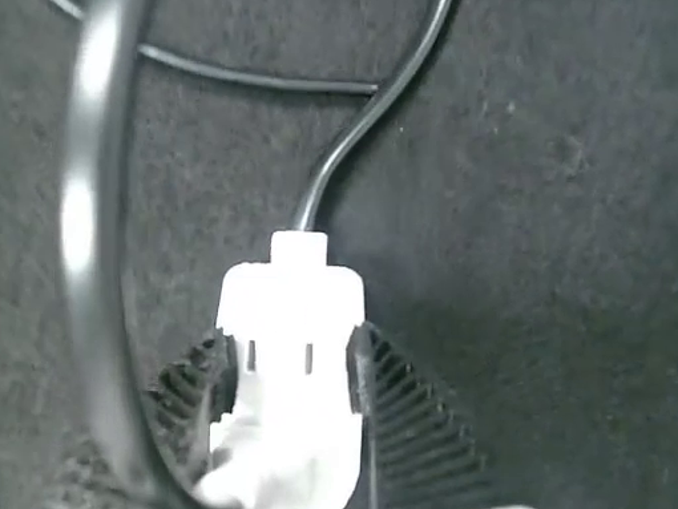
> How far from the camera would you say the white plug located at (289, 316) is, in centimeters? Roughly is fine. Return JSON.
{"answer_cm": 12}
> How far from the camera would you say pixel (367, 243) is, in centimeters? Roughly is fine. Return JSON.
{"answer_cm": 14}
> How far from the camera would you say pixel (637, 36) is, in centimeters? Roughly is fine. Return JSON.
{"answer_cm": 13}
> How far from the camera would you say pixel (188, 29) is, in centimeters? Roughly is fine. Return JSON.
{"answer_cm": 14}
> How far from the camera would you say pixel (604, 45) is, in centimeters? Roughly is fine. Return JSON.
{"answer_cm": 13}
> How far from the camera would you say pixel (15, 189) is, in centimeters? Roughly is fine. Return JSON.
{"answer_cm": 14}
